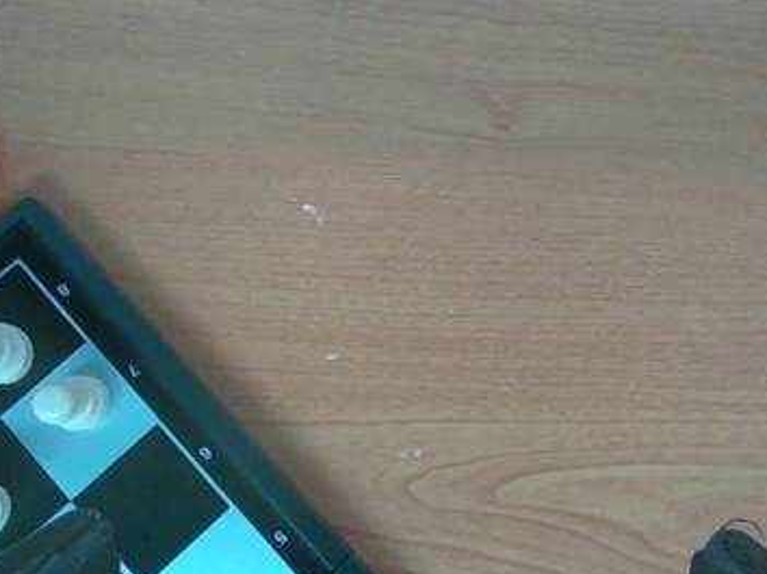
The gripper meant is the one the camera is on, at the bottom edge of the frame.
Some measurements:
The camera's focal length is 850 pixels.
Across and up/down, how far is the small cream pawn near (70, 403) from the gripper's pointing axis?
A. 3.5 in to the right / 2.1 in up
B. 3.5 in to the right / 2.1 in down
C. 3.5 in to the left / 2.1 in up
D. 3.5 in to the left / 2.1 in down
D.
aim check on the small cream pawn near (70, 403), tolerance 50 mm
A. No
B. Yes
A.
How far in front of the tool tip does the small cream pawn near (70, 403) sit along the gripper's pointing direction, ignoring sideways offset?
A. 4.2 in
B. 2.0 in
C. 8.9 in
A.
